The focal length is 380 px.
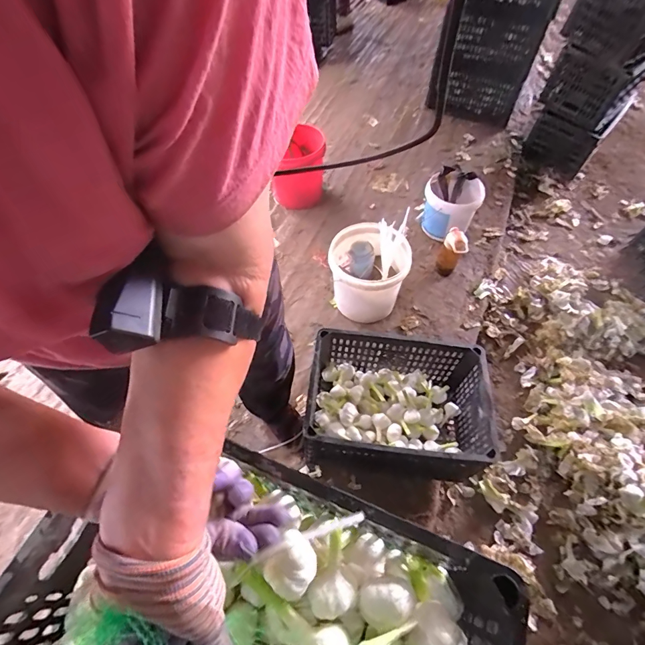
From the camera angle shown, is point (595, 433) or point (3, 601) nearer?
point (3, 601)

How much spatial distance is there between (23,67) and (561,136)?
1875 millimetres

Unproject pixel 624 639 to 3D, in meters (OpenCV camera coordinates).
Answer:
(0.708, 0.742, 0.886)

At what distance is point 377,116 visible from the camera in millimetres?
1799

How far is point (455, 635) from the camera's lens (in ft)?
1.063

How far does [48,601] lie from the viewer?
1.260 feet

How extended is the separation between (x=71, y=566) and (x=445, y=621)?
384 mm

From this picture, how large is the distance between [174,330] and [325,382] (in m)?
0.869

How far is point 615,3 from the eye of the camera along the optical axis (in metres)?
1.123

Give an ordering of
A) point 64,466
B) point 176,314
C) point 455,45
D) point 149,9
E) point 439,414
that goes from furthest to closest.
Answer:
point 455,45, point 439,414, point 64,466, point 176,314, point 149,9

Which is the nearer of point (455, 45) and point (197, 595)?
point (197, 595)

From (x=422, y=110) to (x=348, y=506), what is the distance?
5.957ft

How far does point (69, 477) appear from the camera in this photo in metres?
0.288

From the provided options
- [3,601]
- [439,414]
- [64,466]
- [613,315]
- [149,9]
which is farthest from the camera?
[613,315]

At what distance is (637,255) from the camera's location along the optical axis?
1.460 m

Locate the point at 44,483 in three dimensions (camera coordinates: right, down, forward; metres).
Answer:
(-0.206, 0.119, 0.280)

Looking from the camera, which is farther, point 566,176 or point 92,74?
point 566,176

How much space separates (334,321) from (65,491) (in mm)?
1022

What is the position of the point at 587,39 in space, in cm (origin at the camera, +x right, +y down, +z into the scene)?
(88.5, -94.8, 126.5)

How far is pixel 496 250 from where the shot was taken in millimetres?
1463

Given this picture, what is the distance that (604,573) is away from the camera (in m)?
0.945

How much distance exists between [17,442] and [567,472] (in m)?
1.235

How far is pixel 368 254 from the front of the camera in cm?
118.5
